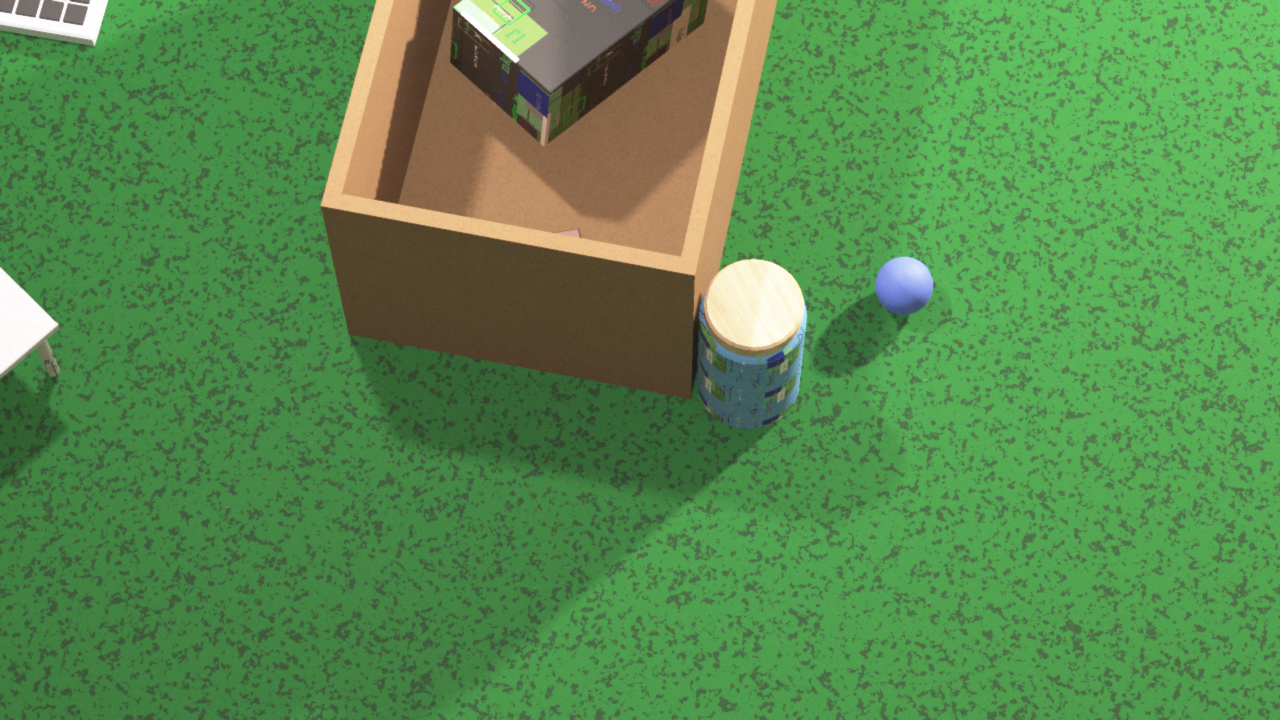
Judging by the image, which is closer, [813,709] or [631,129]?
[813,709]

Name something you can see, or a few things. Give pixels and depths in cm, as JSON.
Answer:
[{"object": "jar", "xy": [750, 344], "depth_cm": 221.9}]

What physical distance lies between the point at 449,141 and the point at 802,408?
0.344 meters

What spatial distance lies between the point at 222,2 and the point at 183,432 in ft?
1.184

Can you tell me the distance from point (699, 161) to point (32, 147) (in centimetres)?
51.0

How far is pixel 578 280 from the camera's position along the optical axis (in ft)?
7.240

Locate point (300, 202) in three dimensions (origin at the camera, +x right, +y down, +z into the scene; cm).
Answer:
(-25.7, -11.9, 242.6)

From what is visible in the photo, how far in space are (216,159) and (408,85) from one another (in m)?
0.175

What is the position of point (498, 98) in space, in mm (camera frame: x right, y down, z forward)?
(-104, -193, 2357)

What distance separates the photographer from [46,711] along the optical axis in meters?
2.270

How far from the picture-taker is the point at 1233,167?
2436mm

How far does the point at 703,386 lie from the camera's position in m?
2.325

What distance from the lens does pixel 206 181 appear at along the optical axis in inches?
95.80

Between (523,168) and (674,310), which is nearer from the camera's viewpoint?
(674,310)

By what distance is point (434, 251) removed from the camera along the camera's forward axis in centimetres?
221.2

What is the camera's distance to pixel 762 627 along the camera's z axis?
90.27 inches

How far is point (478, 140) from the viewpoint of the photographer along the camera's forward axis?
244.3cm
